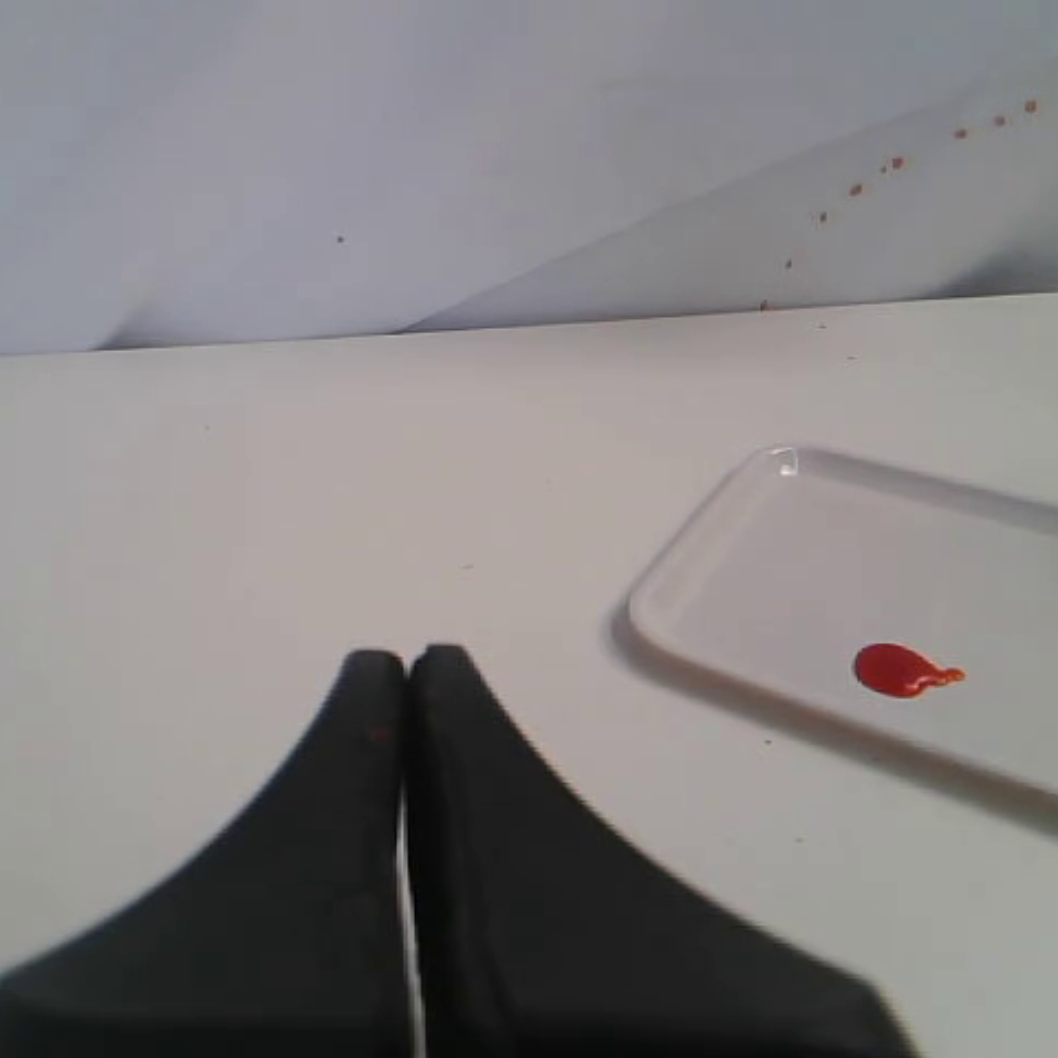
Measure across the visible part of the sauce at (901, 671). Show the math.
Actual span ~ 3.9 cm
Opposite edges: (854, 671), (962, 671)
Apparent span = 962 - 854 = 108 px
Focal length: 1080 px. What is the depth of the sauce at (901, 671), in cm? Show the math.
Distance from the camera = focal length * actual span / apparent span = 1080 * 3.9 / 108 = 39.0 cm
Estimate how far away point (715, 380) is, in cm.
63.4
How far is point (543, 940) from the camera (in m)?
0.066
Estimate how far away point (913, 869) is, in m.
0.332
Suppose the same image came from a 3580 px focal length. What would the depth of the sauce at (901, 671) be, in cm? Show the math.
Distance from the camera = focal length * actual span / apparent span = 3580 * 3.9 / 108 = 129.3 cm
